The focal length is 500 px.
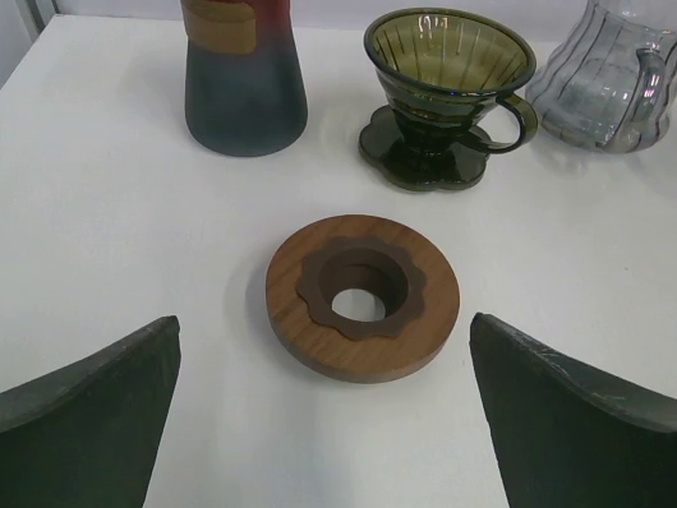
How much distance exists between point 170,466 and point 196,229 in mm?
143

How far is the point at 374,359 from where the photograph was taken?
0.230m

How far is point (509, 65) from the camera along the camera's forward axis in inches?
12.73

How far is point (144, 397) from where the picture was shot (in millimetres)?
119

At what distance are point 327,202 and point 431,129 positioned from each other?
8.0 centimetres

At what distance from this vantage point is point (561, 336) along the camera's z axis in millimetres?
273

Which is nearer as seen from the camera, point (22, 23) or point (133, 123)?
point (133, 123)

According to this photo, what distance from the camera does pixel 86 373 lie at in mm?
98

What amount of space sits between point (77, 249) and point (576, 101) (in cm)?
34.9

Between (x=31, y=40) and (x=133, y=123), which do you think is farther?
(x=31, y=40)

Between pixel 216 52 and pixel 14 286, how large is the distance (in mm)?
177

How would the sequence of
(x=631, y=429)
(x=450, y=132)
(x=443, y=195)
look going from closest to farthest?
1. (x=631, y=429)
2. (x=450, y=132)
3. (x=443, y=195)

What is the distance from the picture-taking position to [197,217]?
1.022 ft

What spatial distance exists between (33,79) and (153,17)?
15.8 cm

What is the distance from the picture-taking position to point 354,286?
281mm

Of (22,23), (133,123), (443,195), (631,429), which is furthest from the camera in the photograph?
(22,23)

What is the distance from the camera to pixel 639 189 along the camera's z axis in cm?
36.3

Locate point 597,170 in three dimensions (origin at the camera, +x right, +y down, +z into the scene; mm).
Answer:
(193, -62, 374)

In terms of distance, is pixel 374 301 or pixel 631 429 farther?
pixel 374 301

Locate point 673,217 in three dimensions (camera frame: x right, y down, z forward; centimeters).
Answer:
(23.2, -2.5, 34.6)

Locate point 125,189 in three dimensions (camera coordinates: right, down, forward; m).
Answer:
(-0.139, -0.042, 0.324)

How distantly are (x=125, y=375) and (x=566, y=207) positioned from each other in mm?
317

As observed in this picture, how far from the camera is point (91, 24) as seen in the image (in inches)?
18.22
